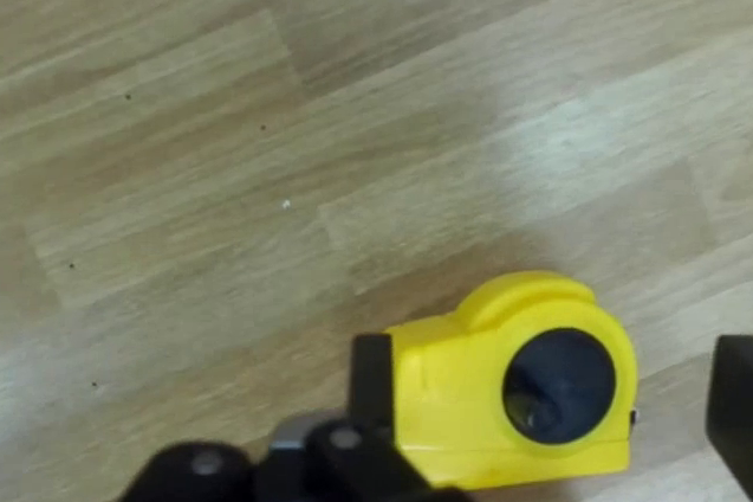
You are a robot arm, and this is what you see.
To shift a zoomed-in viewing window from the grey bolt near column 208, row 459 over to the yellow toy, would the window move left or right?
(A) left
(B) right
(B)
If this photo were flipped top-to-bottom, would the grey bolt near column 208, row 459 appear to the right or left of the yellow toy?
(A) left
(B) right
(A)
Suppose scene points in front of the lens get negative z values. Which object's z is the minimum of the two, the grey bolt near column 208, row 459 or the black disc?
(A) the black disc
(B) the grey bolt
(A)
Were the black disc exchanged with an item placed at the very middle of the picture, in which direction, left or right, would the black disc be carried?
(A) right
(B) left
(B)
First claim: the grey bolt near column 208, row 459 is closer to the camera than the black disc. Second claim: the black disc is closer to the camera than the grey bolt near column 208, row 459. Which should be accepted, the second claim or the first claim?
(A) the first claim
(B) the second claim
(A)
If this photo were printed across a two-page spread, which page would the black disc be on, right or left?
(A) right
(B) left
(A)
